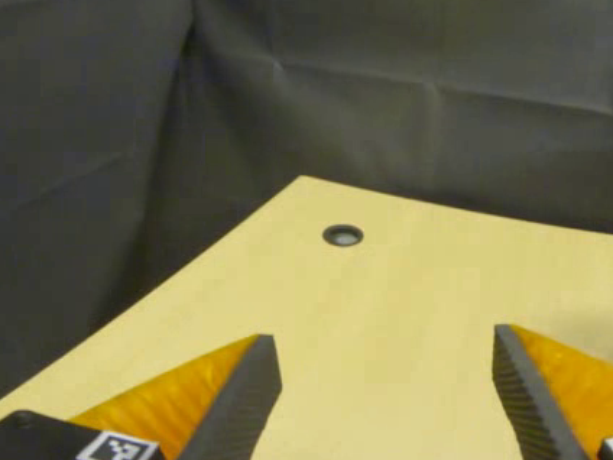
Let me know the depth of the spot at pixel (112, 84). Write numbers in words.
=> ninety-two centimetres
I need to know: is the spot at pixel (46, 350) over 40 centimetres from the camera? Reply YES or NO.
=> YES
Could you estimate how far the spot at pixel (447, 107) is from the camera? Write numbers in words.
=> seventy-eight centimetres
Depth of the spot at pixel (198, 33) minus depth of the spot at pixel (558, 226)? Write numbers in words.
=> twenty-four centimetres
